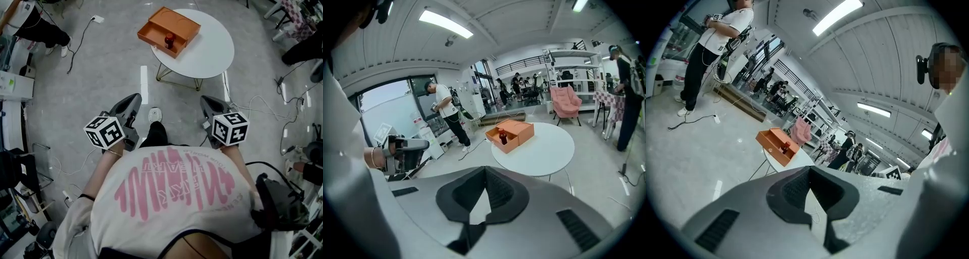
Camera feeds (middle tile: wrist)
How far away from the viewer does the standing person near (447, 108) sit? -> about 1.44 m
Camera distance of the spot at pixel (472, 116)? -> about 2.99 m
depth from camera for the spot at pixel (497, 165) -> about 1.15 m
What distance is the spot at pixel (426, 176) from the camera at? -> about 1.27 m
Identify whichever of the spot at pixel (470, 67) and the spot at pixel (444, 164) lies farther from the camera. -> the spot at pixel (470, 67)
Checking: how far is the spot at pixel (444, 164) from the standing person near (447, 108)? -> about 1.23 m
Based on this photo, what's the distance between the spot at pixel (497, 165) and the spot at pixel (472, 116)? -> about 2.25 m
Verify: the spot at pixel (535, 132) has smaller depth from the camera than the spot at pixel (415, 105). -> yes
